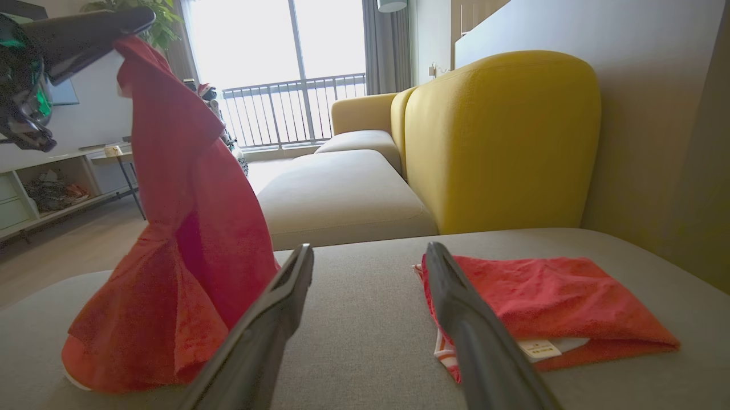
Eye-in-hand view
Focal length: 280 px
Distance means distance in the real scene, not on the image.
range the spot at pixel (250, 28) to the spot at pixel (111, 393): 3.74 m
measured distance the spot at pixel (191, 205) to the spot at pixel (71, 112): 2.83 m
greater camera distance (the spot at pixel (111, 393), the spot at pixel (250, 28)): The spot at pixel (250, 28)
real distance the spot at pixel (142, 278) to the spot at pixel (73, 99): 2.81 m
